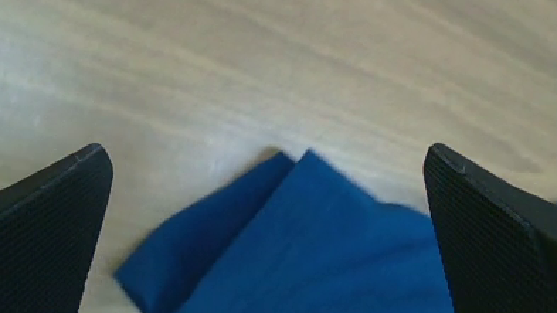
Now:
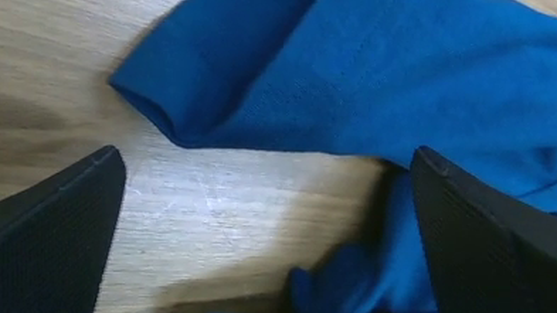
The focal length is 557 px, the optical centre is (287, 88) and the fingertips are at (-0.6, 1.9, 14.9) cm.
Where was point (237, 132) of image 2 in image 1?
out of view
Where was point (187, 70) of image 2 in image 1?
[165, 268]
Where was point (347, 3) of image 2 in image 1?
[273, 220]
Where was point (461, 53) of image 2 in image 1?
[365, 252]
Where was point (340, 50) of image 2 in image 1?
[268, 253]
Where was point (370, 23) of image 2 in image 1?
[290, 233]
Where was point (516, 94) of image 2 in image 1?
[420, 284]
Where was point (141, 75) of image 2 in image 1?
[132, 272]
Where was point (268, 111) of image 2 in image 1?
[216, 299]
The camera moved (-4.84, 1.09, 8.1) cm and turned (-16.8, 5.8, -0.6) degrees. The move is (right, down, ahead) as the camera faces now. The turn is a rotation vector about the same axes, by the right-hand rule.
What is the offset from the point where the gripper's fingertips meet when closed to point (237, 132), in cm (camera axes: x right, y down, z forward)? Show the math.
Match in image 1: out of view, so can't triangulate
Depth by eye: about 15.6 cm
Right of the camera = (x - centre x) * depth / focal length = (237 - 287) * 15.6 / 557 = -1.4 cm
Down from the camera = (y - centre y) * depth / focal length = (132 - 88) * 15.6 / 557 = 1.2 cm
Offset = (right, down, depth) - fingertips = (-1.4, 1.2, 15.6) - (-0.6, 1.9, 14.9) = (-0.8, -0.7, 0.7) cm
Between the fingers? maybe
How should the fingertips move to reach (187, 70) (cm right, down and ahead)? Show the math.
Match in image 1: (165, 268)
Lens distortion: small
Without the rotation = (165, 268) rotated by (16.8, -5.8, 0.6) degrees = (111, 100)
Shift in x = 111 - 187 = -76 px
Pixels from centre = 111 - 287 = -176 px
Depth = (focal length * move right - pixels from centre * move ahead) / shift = (557 * (-4.84) - (-176) * 8.1) / (-76) = (-2695.88 - (-1425.6)) / (-76) = -1270.28 / (-76) = 16.7 cm
Right of the camera = (x - centre x) * depth / focal length = (187 - 287) * 16.7 / 557 = -3.0 cm
Down from the camera = (y - centre y) * depth / focal length = (70 - 88) * 16.7 / 557 = -0.5 cm
Offset = (right, down, depth) - fingertips = (-3.0, -0.5, 16.7) - (-0.6, 1.9, 14.9) = (-2.4, -2.4, 1.8) cm
Between the fingers? no
